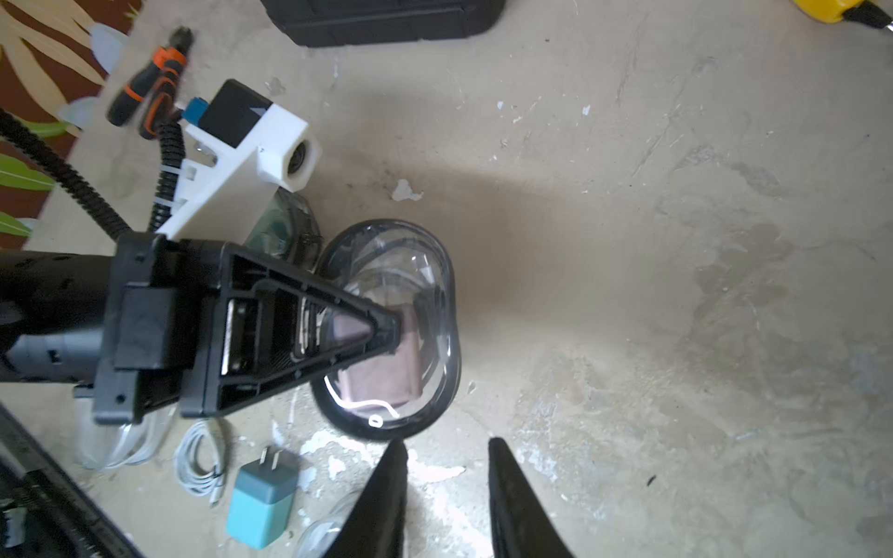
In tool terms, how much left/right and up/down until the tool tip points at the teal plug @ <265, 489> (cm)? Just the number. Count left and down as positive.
(+13.9, +15.4)
